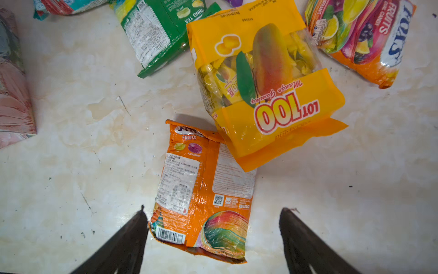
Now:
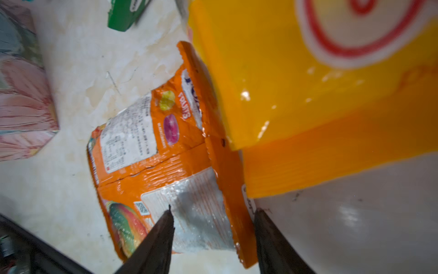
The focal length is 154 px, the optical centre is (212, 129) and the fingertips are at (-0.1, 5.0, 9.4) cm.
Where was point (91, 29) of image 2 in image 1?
[106, 61]
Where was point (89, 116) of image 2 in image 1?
[89, 126]
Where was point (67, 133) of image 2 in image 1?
[50, 138]
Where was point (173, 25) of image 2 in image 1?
[180, 83]
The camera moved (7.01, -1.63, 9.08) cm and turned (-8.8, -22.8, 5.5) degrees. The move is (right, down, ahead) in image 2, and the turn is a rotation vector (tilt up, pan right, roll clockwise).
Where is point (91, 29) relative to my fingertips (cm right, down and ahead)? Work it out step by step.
Match in image 1: (106, 61)
Lens distortion: small
Corrected for the turn = (106, 61) rotated by (8.8, 22.8, -5.5) degrees = (170, 52)
Disparity in x = 170 - 91 = 79 px
Pixels from centre = 170 - 212 = -42 px
Depth = (focal length × move right - pixels from centre × move ahead) / disparity = (154 × 7.01 - (-42) × 9.08) / 79 = (1079.54 - (-381.36)) / 79 = 1460.9 / 79 = 18.5 cm
Right of the camera ≈ -14.6 cm
Down from the camera ≈ -11.3 cm
From the fingertips = (right, down, depth) - fingertips = (-14.6, -11.3, 18.5) - (-0.1, 5.0, 9.4) = (-14.5, -16.3, 9.1) cm
Between the fingers? no
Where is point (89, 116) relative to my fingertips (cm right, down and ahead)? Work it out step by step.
Match in image 1: (89, 126)
Lens distortion: small
Corrected for the turn = (89, 126) rotated by (8.8, 22.8, -5.5) degrees = (167, 112)
Disparity in x = 167 - 89 = 78 px
Pixels from centre = 167 - 212 = -45 px
Depth = (focal length × move right - pixels from centre × move ahead) / disparity = (154 × 7.01 - (-45) × 9.08) / 78 = (1079.54 - (-408.6)) / 78 = 1488.14 / 78 = 19.1 cm
Right of the camera = (x - centre x) × depth / focal length = (89 - 212) × 19.1 / 154 = -15.3 cm
Down from the camera = (y - centre y) × depth / focal length = (116 - 129) × 19.1 / 154 = -1.6 cm
From the fingertips = (right, down, depth) - fingertips = (-15.3, -1.6, 19.1) - (-0.1, 5.0, 9.4) = (-15.2, -6.6, 9.7) cm
Between the fingers? no
